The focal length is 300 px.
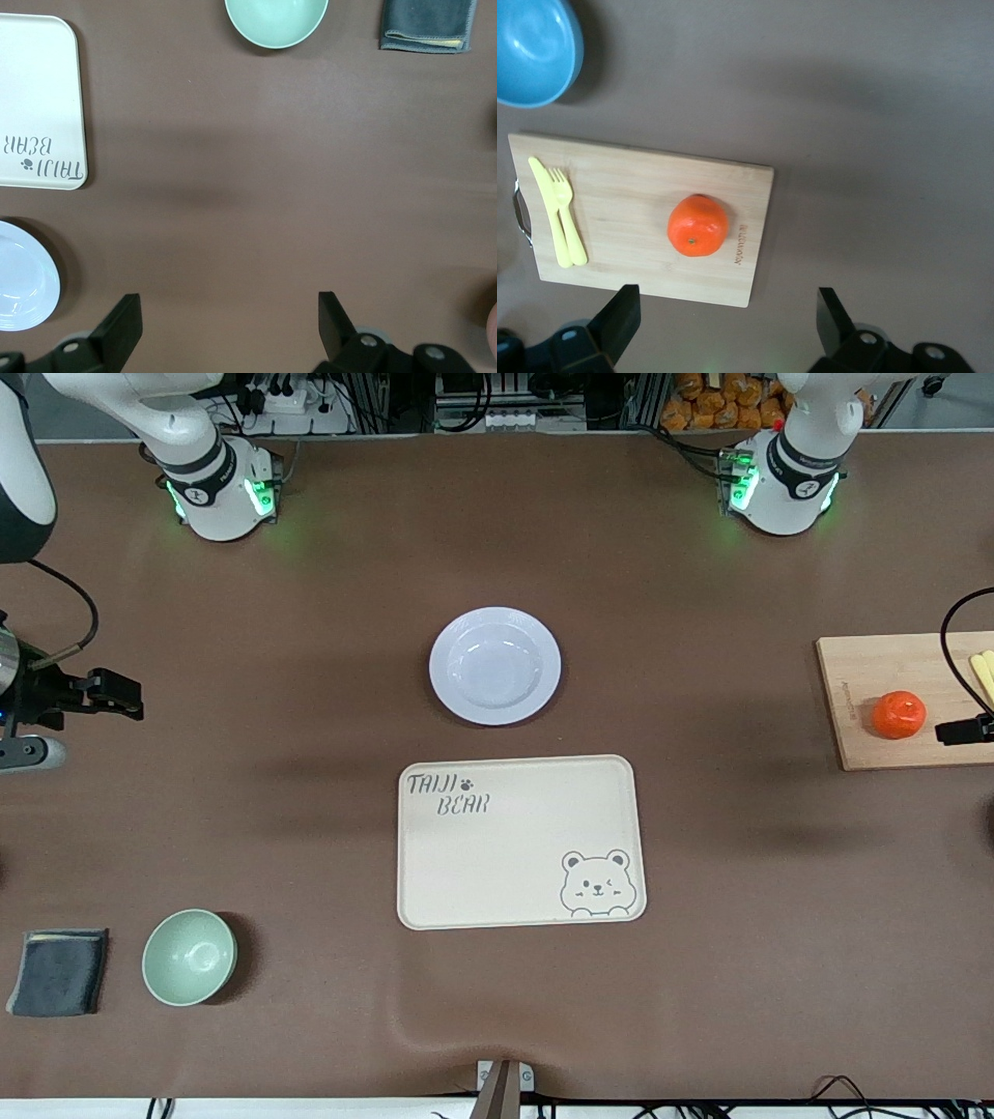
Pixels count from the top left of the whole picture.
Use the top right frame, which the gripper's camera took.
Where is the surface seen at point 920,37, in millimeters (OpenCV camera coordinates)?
(185, -163, 319)

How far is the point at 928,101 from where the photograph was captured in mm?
349

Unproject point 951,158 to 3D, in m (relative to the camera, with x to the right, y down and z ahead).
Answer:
(0.259, -0.039, 0.379)

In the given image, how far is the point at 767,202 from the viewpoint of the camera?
1.299 ft

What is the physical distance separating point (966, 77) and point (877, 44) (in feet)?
0.360

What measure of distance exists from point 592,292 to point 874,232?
455 millimetres

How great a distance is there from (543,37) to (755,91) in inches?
9.15

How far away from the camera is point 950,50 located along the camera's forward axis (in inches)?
12.78

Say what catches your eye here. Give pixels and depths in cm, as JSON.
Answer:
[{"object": "orange", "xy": [697, 225], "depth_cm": 35.0}]

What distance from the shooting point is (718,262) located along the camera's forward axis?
0.444 metres

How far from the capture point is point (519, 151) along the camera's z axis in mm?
374

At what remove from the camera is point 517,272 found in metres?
0.478

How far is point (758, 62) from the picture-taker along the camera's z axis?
1.096 feet

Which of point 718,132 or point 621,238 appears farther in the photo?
point 621,238

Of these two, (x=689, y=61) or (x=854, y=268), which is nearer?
(x=689, y=61)

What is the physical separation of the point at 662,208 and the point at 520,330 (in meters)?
0.394

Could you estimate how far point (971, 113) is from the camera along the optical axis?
13.92 inches

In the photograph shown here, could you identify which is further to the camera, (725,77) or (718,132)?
(718,132)
